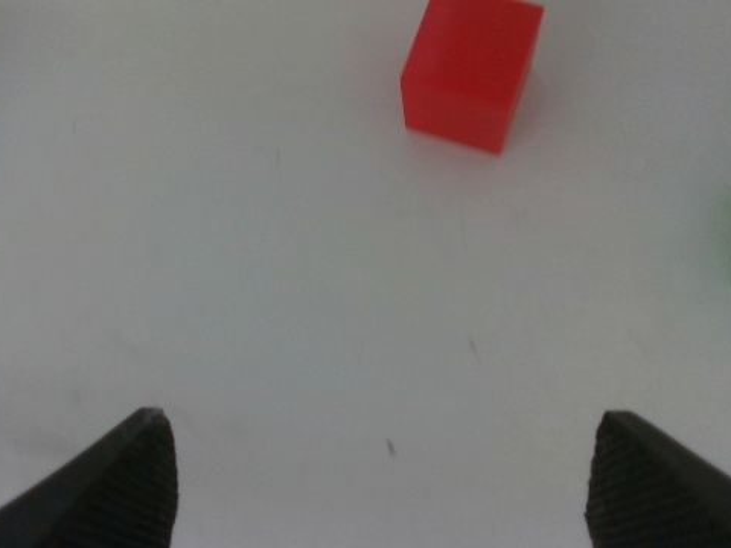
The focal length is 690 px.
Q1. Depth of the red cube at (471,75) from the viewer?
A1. 30.3 cm

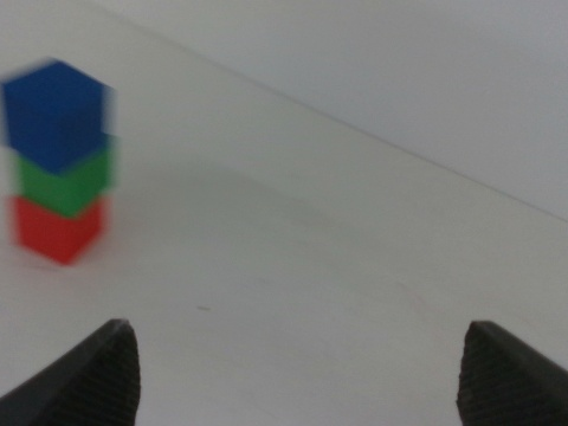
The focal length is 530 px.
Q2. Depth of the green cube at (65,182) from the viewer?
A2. 37.9 cm

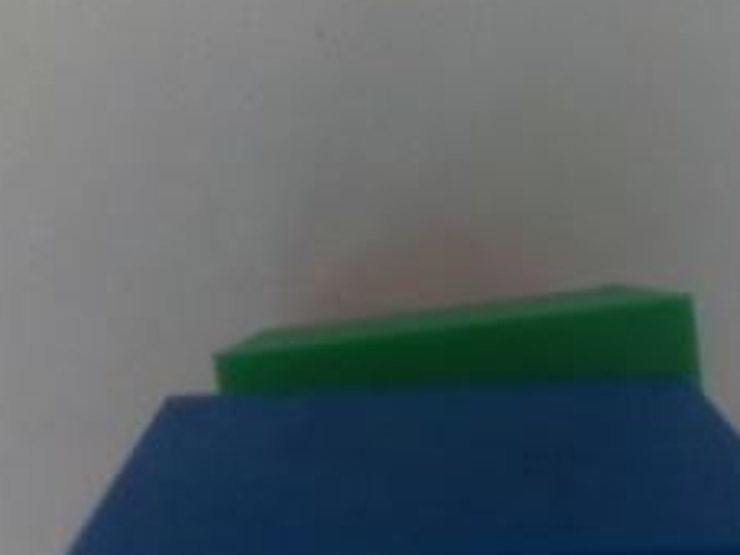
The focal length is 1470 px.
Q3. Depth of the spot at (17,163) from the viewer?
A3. 24.9 cm

